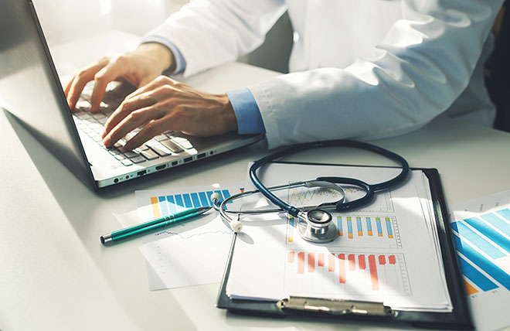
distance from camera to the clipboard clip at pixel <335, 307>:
68.5cm
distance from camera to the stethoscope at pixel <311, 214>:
78.4cm
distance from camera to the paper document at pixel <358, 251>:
75.7cm
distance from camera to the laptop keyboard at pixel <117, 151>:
92.6cm
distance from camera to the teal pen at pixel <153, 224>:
80.2cm
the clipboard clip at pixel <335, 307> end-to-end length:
11.3cm
